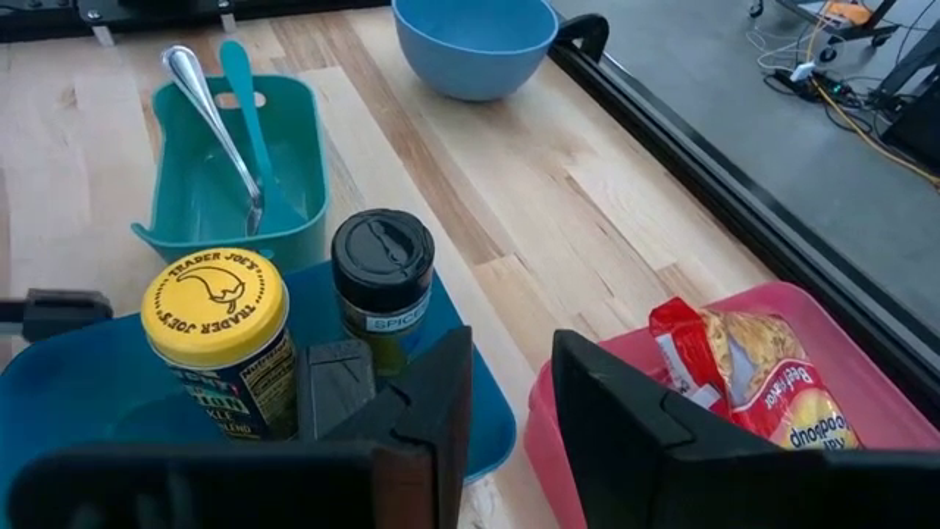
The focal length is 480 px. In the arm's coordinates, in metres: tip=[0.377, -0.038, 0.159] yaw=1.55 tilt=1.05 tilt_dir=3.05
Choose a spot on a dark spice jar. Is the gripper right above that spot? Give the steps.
Dark spice jar: at (381, 265)
Where the gripper would land: (448, 516)
Offset right in the picture ≈ -0.040 m
Offset up in the picture ≈ 0.071 m
Picture right, in the arm's axes = (cos(yaw), sin(yaw)) = (cos(1.55), sin(1.55)) = (0.021, 1.000)
Picture up, in the arm's axes = (-sin(yaw), cos(yaw)) = (-1.000, 0.021)
Move = offset right × picture right + offset up × picture up = -0.040 × (0.021, 1.000) + 0.071 × (-1.000, 0.021) = (-0.072, -0.039) m
Goal = tip + move = (0.377, -0.038) + (-0.072, -0.039) = (0.305, -0.077) m
Distance to move = √((-0.072)² + (-0.039)²) = 0.082 m
Lined up (within 0.02 m)? 0.082 ≥ 0.02, so no
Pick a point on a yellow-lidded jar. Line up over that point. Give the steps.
Yellow-lidded jar: at (213, 318)
Where the gripper would land: (448, 516)
Offset right in the picture ≈ -0.095 m
Offset up in the picture ≈ 0.037 m
Picture right, in the arm's axes = (cos(yaw), sin(yaw)) = (cos(1.55), sin(1.55)) = (0.021, 1.000)
Picture up, in the arm's axes = (-sin(yaw), cos(yaw)) = (-1.000, 0.021)
Move = offset right × picture right + offset up × picture up = -0.095 × (0.021, 1.000) + 0.037 × (-1.000, 0.021) = (-0.039, -0.094) m
Goal = tip + move = (0.377, -0.038) + (-0.039, -0.094) = (0.338, -0.132) m
Distance to move = √((-0.039)² + (-0.094)²) = 0.102 m
Lined up to begin with (within 0.02 m)? 0.102 ≥ 0.02, so no
